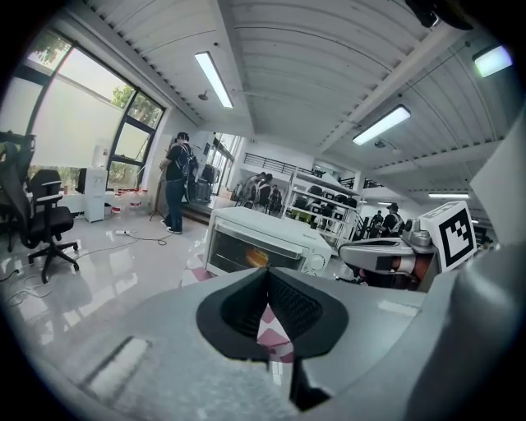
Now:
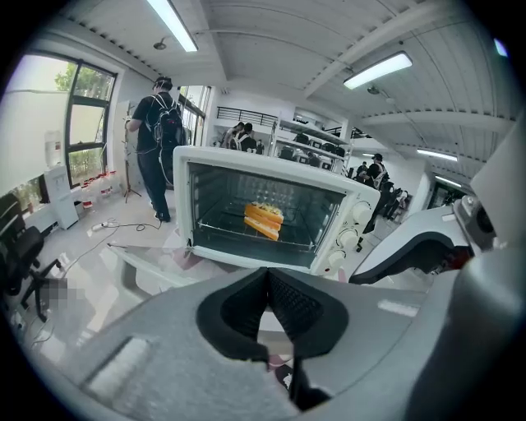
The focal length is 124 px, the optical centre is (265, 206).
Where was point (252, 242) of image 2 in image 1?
hidden
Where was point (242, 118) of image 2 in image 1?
[265, 166]
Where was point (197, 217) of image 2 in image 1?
[217, 249]
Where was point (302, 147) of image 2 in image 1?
[315, 198]
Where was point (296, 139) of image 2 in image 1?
[310, 190]
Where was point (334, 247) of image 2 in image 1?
hidden
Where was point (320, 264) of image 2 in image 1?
hidden
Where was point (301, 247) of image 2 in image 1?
hidden
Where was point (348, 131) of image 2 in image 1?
[361, 181]
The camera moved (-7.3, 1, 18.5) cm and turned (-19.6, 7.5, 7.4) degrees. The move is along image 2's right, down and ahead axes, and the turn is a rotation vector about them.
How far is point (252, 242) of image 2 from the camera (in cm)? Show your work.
Same point in image 1: hidden, so can't triangulate
Depth ≈ 30.3 cm
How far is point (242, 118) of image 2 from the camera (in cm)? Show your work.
Same point in image 1: (265, 166)
Lens distortion: too large to triangulate
Depth ≈ 379.4 cm
